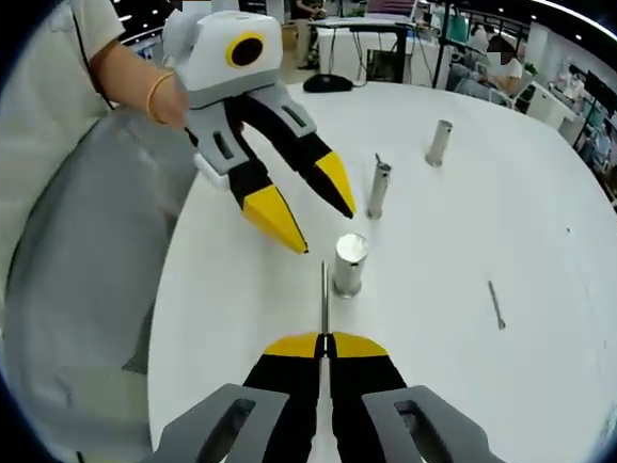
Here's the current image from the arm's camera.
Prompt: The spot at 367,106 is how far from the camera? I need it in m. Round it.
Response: 0.38 m.

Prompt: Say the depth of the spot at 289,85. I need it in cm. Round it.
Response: 47 cm.

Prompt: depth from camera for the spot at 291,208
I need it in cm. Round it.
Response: 24 cm.

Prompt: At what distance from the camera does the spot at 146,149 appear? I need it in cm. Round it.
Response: 24 cm.

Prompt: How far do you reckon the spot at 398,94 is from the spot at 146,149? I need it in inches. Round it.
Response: 20 in.

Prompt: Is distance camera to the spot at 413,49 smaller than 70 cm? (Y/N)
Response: N.

